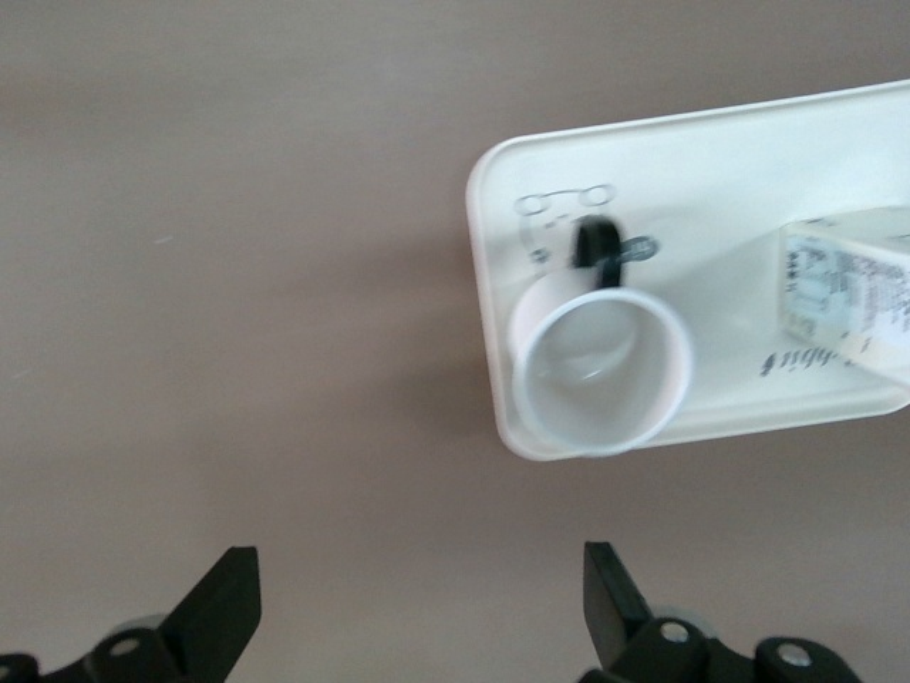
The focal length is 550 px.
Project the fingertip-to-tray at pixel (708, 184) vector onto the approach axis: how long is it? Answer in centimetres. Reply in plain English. 19.2 centimeters forward.
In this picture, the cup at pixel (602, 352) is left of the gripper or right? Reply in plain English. From what I can see, right.
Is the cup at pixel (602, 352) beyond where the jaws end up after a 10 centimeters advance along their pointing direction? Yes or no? Yes.
